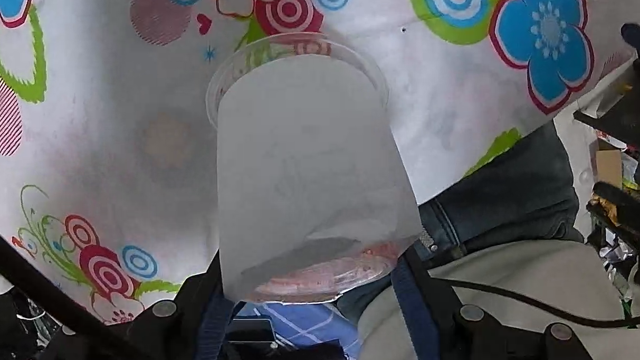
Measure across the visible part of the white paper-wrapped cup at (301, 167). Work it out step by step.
Actual size ≈ 5.6 cm
Opposite edges: (218, 175), (400, 159)
Size in pixels = √((400 - 218)² + (175 - 159)²) = 183 px
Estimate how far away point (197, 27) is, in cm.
14.1
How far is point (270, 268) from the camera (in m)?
0.076
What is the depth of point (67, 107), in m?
0.151
